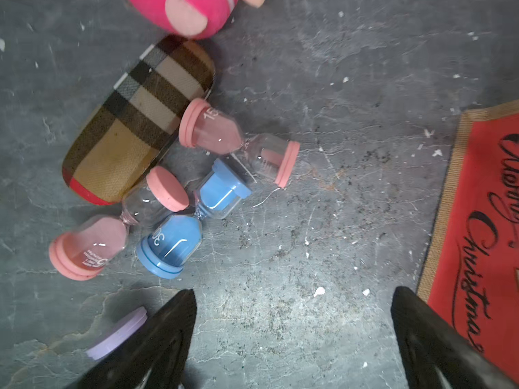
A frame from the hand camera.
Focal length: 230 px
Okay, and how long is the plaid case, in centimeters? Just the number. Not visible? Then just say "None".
16.0
